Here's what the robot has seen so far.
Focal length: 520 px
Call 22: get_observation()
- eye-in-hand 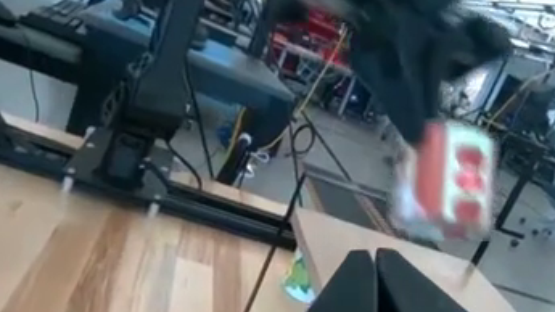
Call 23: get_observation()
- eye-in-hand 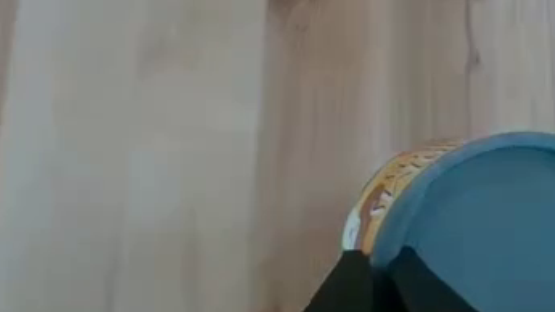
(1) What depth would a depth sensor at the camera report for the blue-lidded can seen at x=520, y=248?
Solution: 0.107 m
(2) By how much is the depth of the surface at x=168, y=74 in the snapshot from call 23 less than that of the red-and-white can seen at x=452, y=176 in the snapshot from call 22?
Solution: 0.117 m
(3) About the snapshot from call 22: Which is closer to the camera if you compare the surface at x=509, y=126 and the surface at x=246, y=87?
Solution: the surface at x=246, y=87
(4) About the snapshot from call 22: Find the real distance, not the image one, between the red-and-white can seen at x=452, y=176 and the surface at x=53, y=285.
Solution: 0.368 m
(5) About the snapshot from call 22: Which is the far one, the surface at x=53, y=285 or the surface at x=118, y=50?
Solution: the surface at x=118, y=50
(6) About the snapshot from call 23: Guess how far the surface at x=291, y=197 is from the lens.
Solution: 0.177 m
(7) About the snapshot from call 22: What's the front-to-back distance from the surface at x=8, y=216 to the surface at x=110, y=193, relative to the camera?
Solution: 0.122 m
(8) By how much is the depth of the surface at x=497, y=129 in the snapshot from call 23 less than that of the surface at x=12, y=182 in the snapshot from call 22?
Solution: 0.447 m
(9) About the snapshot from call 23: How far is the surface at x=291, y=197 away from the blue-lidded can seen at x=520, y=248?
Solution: 0.084 m
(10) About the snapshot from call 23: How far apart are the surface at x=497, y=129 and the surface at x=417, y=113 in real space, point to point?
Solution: 0.030 m
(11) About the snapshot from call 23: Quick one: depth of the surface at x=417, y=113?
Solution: 0.185 m
